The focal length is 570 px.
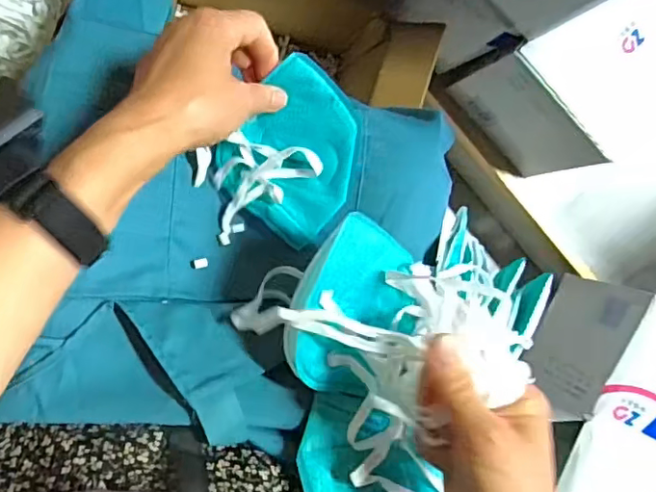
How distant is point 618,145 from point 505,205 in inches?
7.82

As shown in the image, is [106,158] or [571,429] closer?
[106,158]

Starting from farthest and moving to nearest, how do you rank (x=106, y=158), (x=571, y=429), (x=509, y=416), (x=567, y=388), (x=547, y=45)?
1. (x=547, y=45)
2. (x=567, y=388)
3. (x=571, y=429)
4. (x=509, y=416)
5. (x=106, y=158)

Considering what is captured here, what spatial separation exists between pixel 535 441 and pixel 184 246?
0.265m

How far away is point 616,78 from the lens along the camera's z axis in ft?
3.356

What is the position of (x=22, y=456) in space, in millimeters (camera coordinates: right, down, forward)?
(-202, 140, 350)

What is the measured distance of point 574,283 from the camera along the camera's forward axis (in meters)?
0.905

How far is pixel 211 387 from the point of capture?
0.384 meters

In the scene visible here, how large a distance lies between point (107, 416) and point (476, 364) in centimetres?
24.5

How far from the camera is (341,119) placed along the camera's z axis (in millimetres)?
410

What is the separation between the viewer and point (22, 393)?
36.3 cm

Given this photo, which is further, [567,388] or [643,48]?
[643,48]

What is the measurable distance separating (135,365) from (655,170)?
0.872 metres

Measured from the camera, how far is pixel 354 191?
450 mm

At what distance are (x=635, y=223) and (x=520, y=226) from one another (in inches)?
6.52

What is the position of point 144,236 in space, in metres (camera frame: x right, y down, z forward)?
(-0.142, -0.007, 0.420)

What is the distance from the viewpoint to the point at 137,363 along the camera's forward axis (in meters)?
0.391

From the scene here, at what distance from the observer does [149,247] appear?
1.383ft

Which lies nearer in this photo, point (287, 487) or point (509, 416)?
point (509, 416)

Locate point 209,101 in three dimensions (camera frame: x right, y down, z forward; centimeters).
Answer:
(-7.0, -8.5, 32.4)

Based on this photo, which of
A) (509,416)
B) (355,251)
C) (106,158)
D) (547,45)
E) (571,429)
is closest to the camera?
(106,158)

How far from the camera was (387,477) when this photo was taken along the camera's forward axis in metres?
0.398

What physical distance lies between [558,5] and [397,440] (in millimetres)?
522
